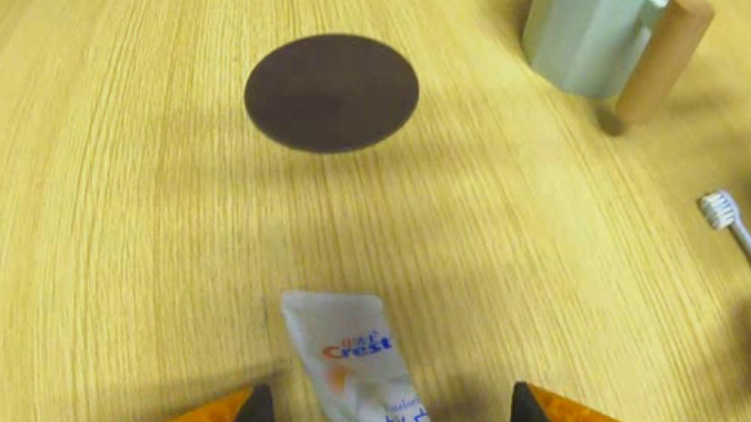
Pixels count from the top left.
**Splitting the photo down the middle, which half would be wrong to throw away if the cup near (617, 22) is needed, right or left?**
right

**Suppose I mirror this picture across its vertical axis. Would the toothbrush near (720, 210) then appear on the right or left?**
left

**If you crop this photo from the bottom edge upward, is the toothbrush near (720, 210) the last of the two to be cut away, compared with the cup near (617, 22)?**
no

